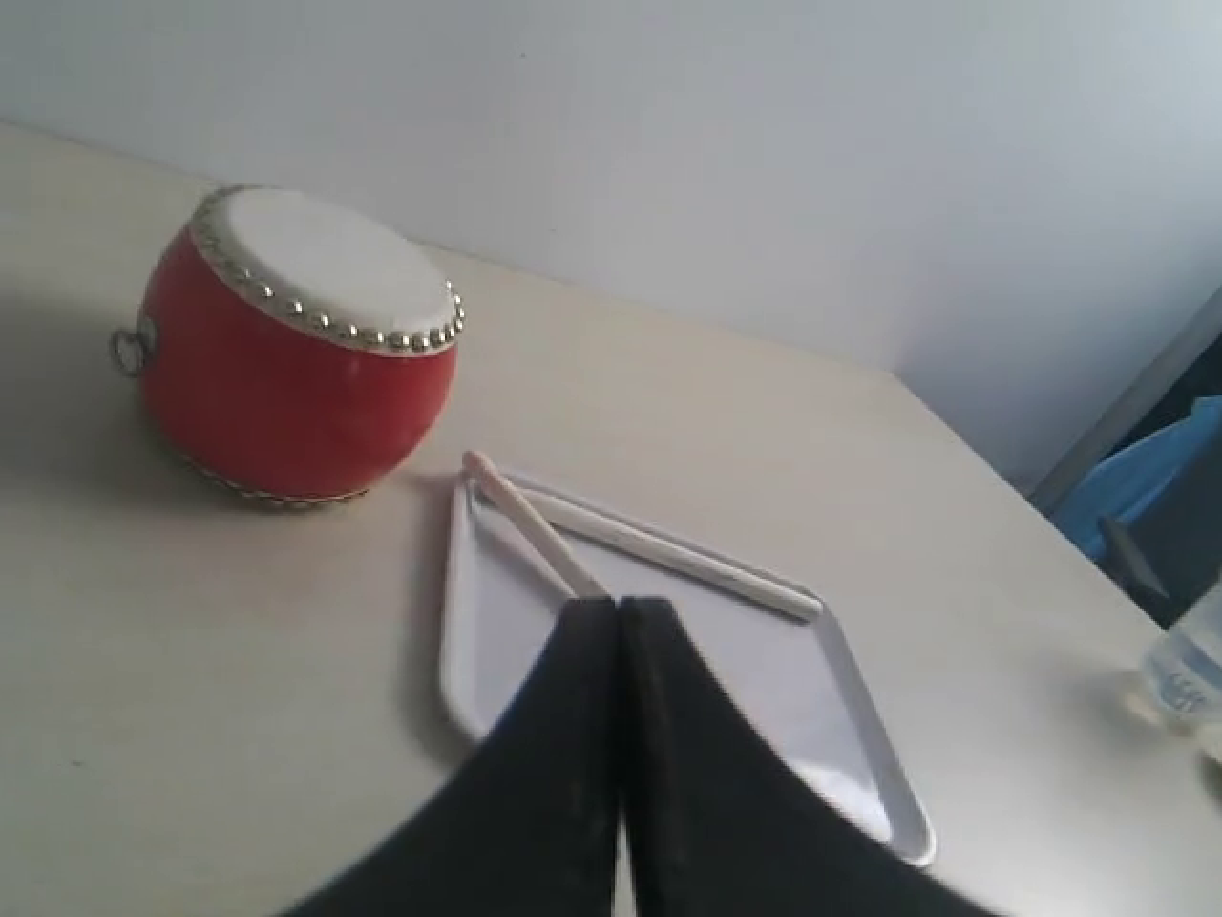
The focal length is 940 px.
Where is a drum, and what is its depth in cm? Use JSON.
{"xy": [291, 344], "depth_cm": 37.8}
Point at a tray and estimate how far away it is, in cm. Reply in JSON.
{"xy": [787, 669], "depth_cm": 52.5}
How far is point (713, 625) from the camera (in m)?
0.52
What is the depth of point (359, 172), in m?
0.69
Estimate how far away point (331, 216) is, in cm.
44.6
